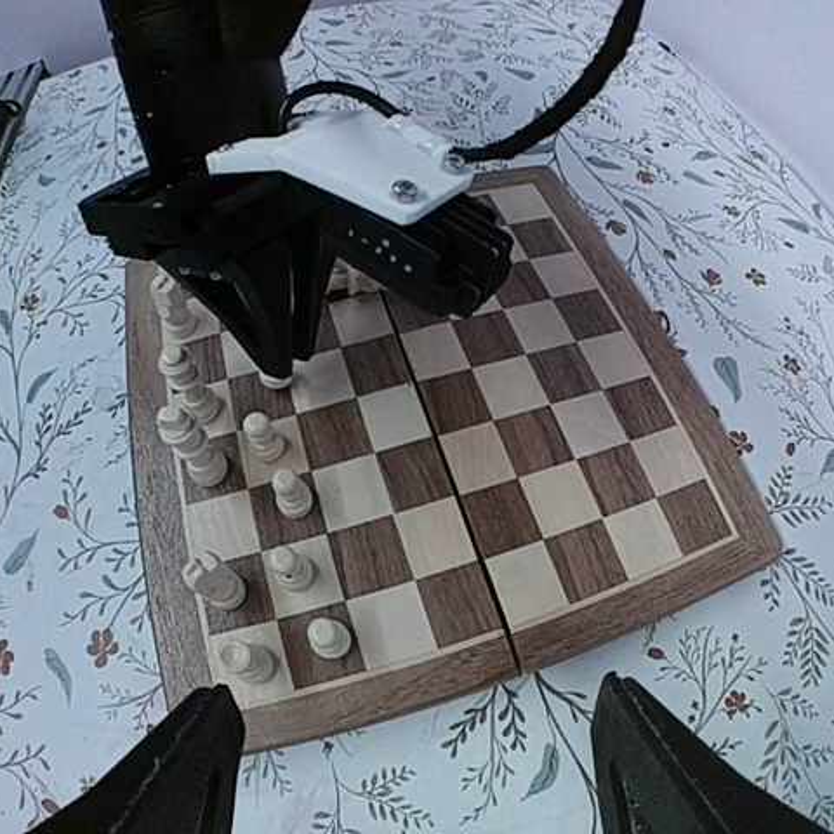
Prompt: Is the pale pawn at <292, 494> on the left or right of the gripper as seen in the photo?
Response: Left.

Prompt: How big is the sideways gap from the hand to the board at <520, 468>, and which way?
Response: 5.1 cm to the right.

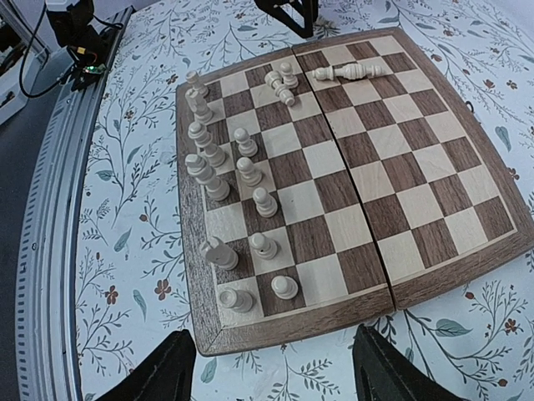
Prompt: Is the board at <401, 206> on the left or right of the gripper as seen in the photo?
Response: Right.

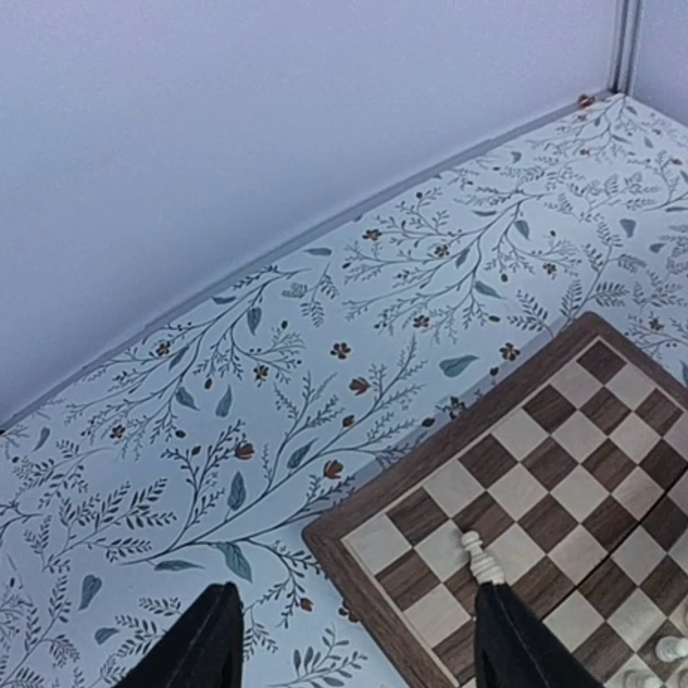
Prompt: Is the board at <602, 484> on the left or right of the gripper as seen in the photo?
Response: Right.

